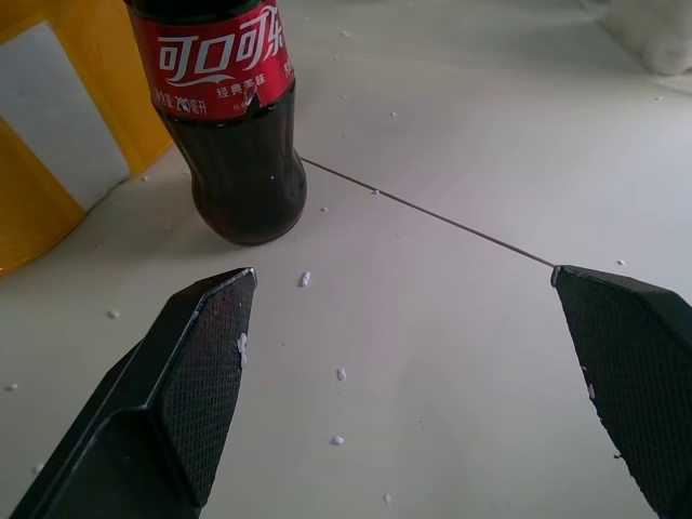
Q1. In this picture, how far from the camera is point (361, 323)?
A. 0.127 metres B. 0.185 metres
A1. B.

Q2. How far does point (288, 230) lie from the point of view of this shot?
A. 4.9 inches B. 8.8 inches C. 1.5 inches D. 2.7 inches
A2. B.

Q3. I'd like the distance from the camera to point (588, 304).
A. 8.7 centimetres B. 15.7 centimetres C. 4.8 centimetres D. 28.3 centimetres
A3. A.

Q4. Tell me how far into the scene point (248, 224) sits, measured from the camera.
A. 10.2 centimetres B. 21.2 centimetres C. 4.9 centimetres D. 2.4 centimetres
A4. B.

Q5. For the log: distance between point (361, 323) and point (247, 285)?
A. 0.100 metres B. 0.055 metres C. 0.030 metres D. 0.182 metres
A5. A.

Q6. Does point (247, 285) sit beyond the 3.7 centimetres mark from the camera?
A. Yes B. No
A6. A.

